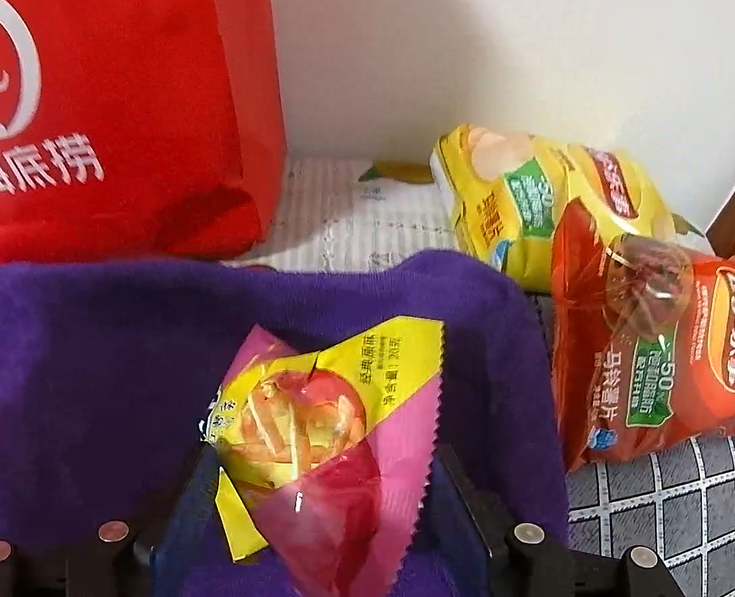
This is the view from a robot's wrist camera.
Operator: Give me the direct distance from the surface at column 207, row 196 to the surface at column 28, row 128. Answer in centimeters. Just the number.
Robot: 9.4
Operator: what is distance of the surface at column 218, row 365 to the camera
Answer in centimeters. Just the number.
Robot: 18.0
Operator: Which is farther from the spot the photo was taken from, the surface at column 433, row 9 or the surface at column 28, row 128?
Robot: surface at column 433, row 9
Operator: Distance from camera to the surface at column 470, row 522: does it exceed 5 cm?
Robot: yes
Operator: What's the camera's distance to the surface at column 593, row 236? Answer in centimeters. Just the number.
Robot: 17.2
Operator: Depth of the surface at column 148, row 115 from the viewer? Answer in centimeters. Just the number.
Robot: 13.7
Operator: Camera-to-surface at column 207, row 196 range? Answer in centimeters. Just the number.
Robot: 17.9
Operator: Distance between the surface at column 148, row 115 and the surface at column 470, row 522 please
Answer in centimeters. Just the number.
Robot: 17.2
